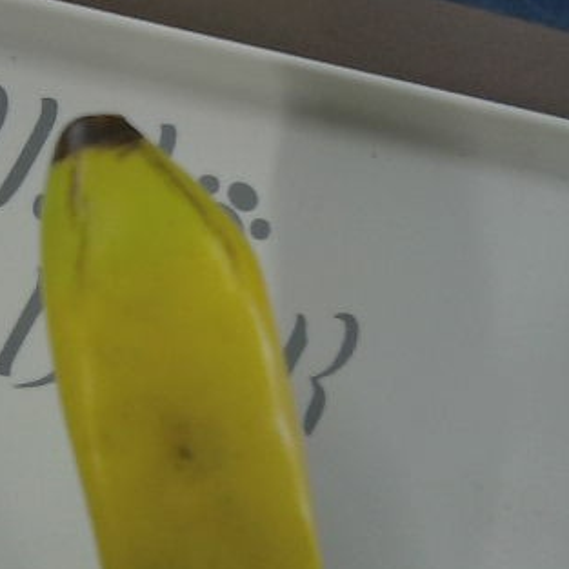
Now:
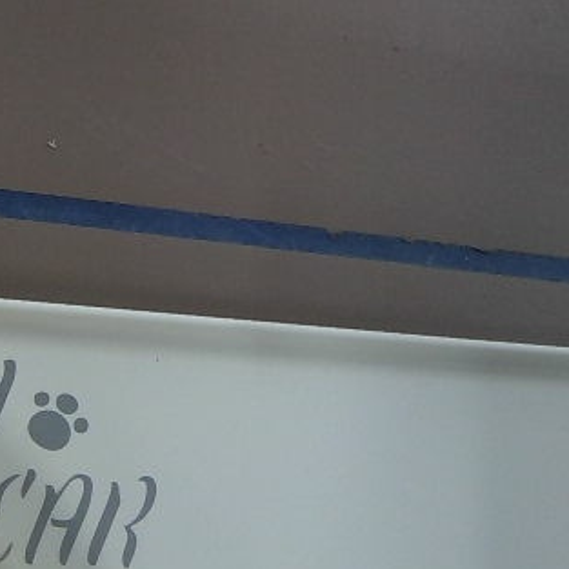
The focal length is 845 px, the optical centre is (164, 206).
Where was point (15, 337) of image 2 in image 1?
[178, 94]
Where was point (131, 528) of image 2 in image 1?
[319, 381]
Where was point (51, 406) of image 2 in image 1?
[221, 196]
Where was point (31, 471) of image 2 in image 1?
hidden
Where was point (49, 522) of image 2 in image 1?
hidden
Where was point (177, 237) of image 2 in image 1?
out of view
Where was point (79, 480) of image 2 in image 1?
hidden
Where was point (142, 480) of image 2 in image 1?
[340, 318]
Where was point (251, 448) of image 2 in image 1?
[496, 296]
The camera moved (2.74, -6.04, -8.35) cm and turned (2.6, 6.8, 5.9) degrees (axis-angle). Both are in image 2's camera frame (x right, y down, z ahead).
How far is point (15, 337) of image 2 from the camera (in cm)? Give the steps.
Same point in image 1: (178, 94)
Lens distortion: small
Without the rotation = (178, 94) rotated by (-2.6, -6.8, -5.9) degrees = (68, 137)
Parallax in y = 137 − 337 = -200 px
Pixels from centre = 137 − 206 = -69 px
Depth = (focal length × move down − pixels from centre × move ahead) / parallax = (845 × (-6.04) − (-69) × (-8.35)) / (-200) = (-5103.8 − 576.15) / (-200) = -5679.95 / (-200) = 28.4 cm
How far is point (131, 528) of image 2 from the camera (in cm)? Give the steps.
Same point in image 1: (319, 381)
Lens distortion: small
Without the rotation = (319, 381) rotated by (-2.6, -6.8, -5.9) degrees = (237, 407)
Parallax in y = 407 − 528 = -121 px
Pixels from centre = 407 − 206 = 201 px
Depth = (focal length × move down − pixels from centre × move ahead) / parallax = (845 × (-6.04) − 201 × (-8.35)) / (-121) = (-5103.8 − (-1678.35)) / (-121) = -3425.45 / (-121) = 28.3 cm
